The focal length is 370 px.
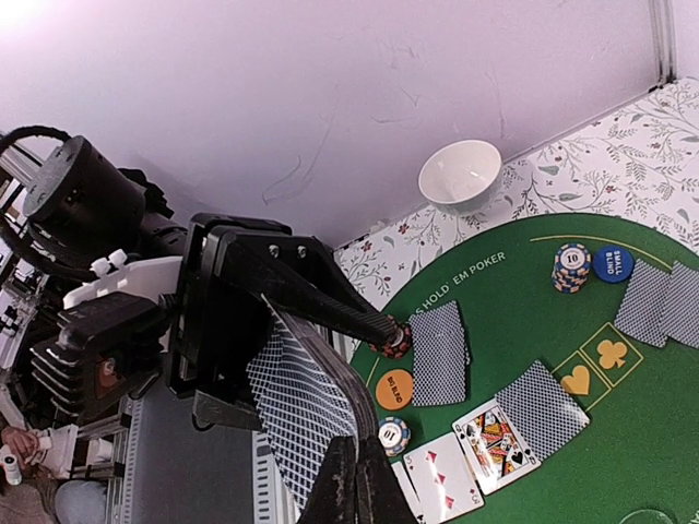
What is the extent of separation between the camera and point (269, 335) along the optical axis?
0.608 feet

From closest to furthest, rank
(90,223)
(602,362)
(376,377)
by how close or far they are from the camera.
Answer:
(90,223), (602,362), (376,377)

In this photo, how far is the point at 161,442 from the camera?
0.563 metres

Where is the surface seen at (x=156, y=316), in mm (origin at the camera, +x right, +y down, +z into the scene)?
(-76, 22, 131)

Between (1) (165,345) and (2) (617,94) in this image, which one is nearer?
(1) (165,345)

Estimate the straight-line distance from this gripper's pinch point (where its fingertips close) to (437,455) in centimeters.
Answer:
29.3

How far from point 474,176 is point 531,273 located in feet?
0.549

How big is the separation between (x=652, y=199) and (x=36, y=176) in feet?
1.944

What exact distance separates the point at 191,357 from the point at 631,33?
0.721 metres

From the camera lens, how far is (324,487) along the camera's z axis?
0.221 feet

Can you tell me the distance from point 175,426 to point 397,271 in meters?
0.474

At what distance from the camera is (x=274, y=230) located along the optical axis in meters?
0.193

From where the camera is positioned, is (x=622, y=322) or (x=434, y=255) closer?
(x=622, y=322)

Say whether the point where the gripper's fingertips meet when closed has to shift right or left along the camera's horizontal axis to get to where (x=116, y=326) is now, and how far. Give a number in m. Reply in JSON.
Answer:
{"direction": "left", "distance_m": 0.080}

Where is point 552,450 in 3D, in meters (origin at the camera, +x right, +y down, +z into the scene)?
(0.184, 0.175, 0.278)

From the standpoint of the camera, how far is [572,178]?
435mm

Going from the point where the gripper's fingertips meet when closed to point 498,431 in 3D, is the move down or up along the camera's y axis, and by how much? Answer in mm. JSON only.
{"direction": "down", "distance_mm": 114}

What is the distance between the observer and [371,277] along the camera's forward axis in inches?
20.86

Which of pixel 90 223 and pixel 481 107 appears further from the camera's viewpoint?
pixel 481 107

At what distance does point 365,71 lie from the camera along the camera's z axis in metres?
0.458

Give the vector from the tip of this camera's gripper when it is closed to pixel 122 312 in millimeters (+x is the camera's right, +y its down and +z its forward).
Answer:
(-82, -34, 21)

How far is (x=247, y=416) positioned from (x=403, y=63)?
466 mm

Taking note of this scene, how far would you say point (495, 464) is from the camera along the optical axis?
0.298m

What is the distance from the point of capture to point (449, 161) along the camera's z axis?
0.504m

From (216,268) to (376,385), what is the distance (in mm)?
317

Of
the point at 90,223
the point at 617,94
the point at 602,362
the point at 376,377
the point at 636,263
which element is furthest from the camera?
the point at 617,94

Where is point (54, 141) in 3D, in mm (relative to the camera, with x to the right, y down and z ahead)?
(-478, -191, 444)
